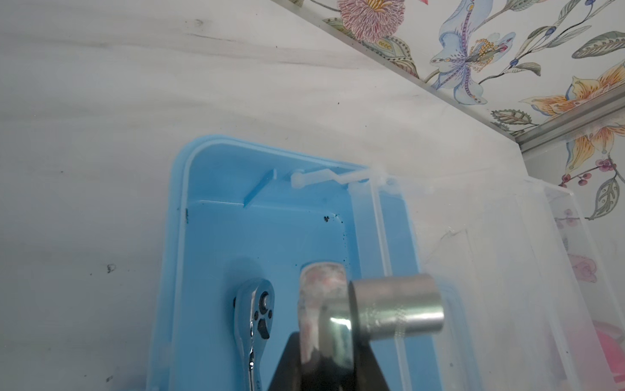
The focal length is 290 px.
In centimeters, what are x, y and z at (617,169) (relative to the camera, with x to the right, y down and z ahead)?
(54.5, -4.4, 48.1)

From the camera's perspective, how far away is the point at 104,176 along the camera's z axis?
7.29 inches

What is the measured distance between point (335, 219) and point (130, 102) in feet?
0.58

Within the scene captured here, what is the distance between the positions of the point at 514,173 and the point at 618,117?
218 mm

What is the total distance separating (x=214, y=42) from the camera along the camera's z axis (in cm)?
26.1

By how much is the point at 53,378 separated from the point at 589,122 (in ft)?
2.56

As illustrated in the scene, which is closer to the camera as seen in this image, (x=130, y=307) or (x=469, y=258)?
(x=130, y=307)

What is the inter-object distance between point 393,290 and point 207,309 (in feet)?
0.47

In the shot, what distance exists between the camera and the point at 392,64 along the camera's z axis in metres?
0.44

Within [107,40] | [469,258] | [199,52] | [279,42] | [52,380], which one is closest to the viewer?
[52,380]

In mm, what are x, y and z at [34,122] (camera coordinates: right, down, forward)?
(-162, -40, 176)

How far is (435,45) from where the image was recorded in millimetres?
415

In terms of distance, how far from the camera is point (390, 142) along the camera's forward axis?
34.3 centimetres

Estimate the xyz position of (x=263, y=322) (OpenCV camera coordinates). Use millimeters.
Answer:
(-30, 74, 185)

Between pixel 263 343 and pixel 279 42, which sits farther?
pixel 279 42

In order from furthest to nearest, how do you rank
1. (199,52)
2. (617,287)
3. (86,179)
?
1. (617,287)
2. (199,52)
3. (86,179)

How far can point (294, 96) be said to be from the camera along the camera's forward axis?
0.29 meters

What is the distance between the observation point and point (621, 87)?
1.539 ft

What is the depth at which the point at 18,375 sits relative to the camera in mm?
143

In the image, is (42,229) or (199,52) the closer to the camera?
(42,229)

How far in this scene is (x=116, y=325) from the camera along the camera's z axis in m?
0.17

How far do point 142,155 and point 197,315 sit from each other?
105 millimetres

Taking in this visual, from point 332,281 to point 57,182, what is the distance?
0.587ft
